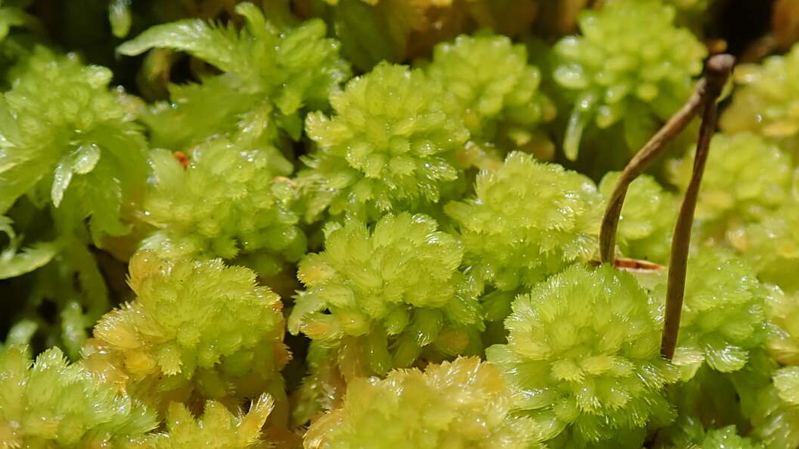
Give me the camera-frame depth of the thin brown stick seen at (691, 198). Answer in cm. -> Close to 7.5 cm.
